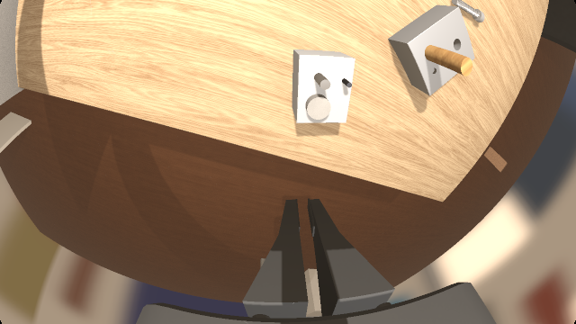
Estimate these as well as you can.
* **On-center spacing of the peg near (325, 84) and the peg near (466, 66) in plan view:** 13.0 centimetres
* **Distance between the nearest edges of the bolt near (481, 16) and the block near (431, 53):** 2.5 centimetres
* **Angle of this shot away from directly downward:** 38°
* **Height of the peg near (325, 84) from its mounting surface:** 2.3 centimetres
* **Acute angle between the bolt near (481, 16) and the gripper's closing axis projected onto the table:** 2°
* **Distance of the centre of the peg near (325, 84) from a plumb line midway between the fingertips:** 5.8 centimetres
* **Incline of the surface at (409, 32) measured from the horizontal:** 90°
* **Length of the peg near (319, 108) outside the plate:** 0.9 centimetres
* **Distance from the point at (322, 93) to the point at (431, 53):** 12.3 centimetres
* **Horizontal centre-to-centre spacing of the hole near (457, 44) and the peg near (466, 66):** 4.7 centimetres
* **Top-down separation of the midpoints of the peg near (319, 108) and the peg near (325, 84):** 2.7 centimetres
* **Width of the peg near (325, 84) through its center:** 0.9 centimetres
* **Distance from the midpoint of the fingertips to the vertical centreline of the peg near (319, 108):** 3.7 centimetres
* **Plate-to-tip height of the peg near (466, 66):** 5.3 centimetres
